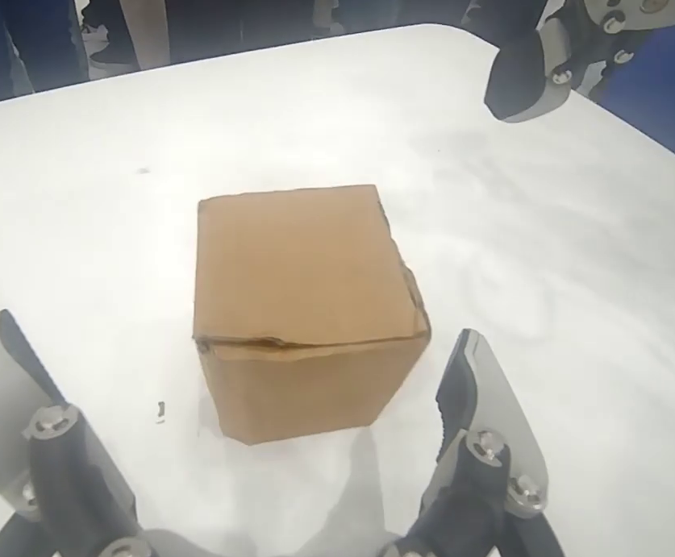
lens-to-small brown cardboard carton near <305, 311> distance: 131 millimetres
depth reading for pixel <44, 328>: 201 millimetres
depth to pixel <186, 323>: 219 millimetres
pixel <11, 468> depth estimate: 61 millimetres
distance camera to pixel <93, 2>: 1720 millimetres
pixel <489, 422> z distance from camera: 95 millimetres
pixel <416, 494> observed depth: 178 millimetres
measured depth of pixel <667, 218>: 345 millimetres
